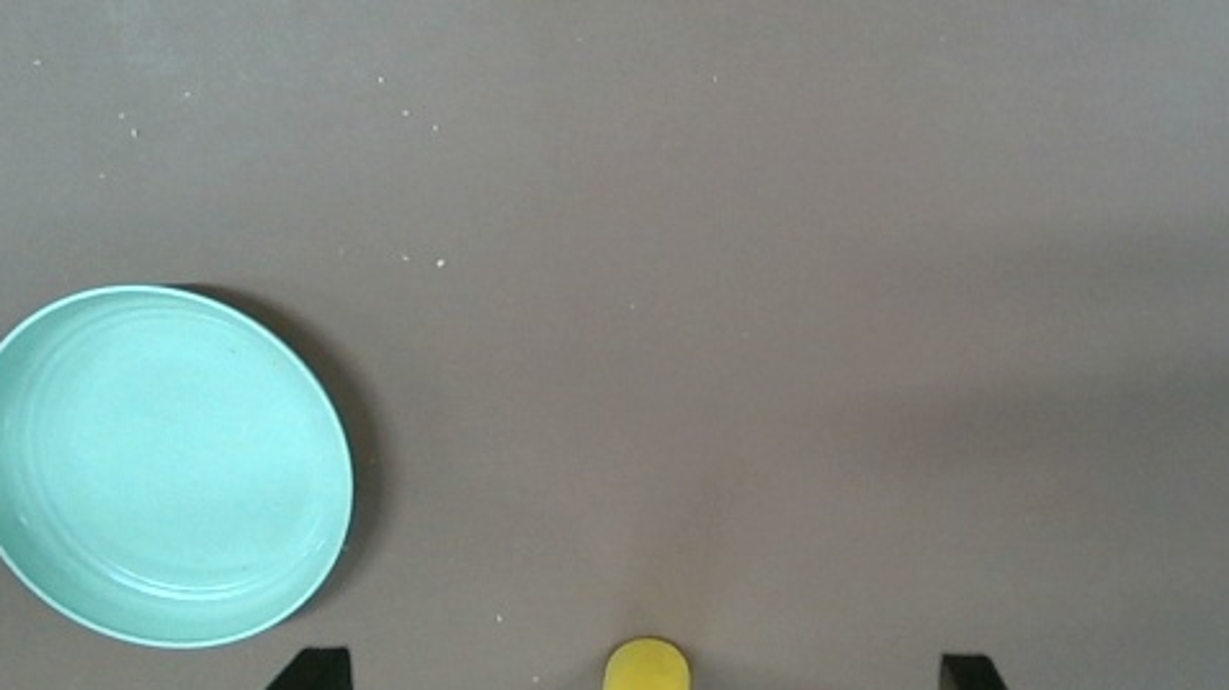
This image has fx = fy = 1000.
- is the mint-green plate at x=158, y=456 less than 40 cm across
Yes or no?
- Yes
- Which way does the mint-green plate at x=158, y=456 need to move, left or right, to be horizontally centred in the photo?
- Right
